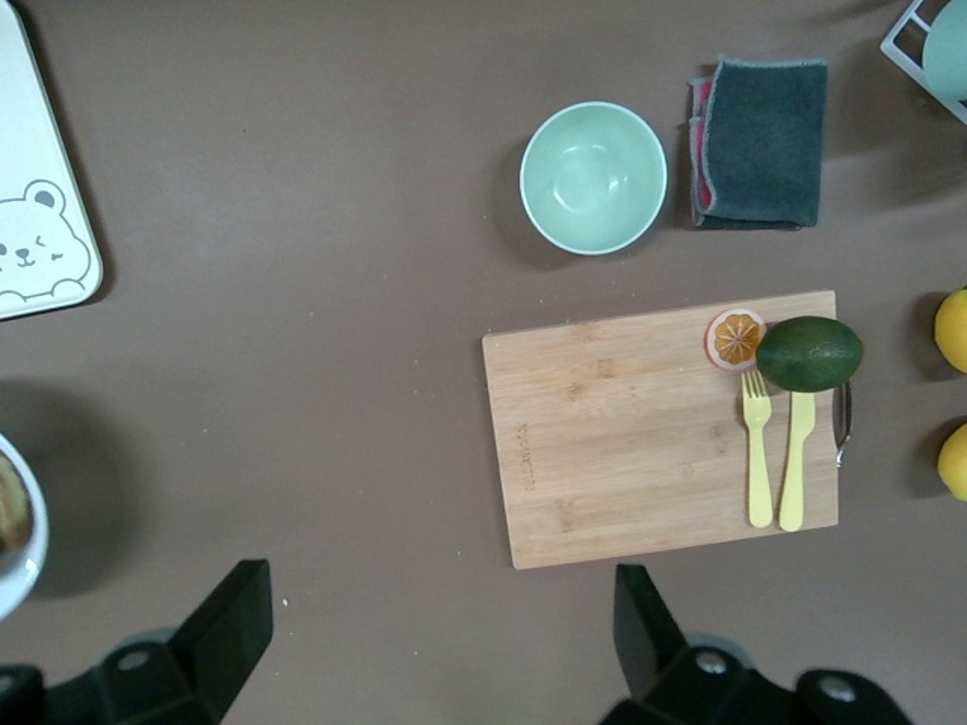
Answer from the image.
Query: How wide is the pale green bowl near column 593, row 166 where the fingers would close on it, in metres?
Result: 0.119
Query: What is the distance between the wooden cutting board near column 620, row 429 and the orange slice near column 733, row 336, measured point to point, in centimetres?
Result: 13.5
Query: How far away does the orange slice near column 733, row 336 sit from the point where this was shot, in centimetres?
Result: 53.7
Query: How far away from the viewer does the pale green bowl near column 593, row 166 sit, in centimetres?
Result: 51.0
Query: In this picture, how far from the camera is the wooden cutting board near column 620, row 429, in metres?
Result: 0.557
